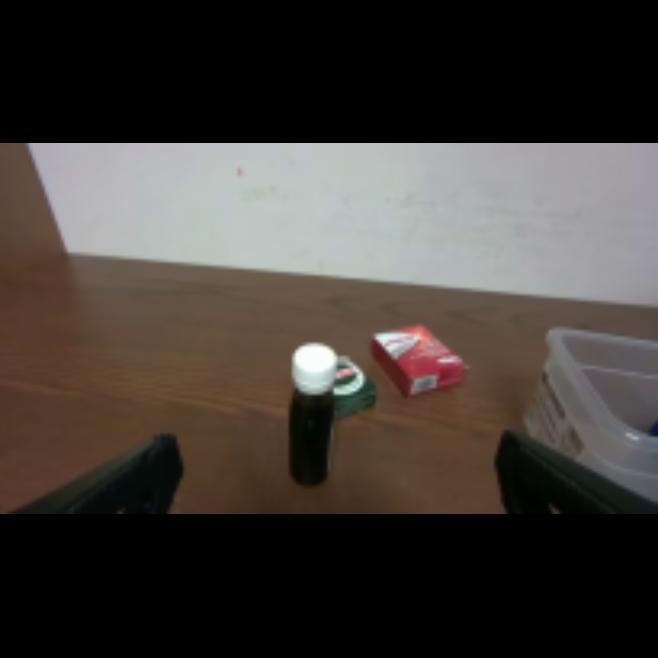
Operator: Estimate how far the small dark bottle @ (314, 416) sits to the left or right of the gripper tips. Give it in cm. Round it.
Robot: Left: 1 centimetre
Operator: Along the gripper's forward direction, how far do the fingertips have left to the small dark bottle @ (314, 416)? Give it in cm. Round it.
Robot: 10 centimetres
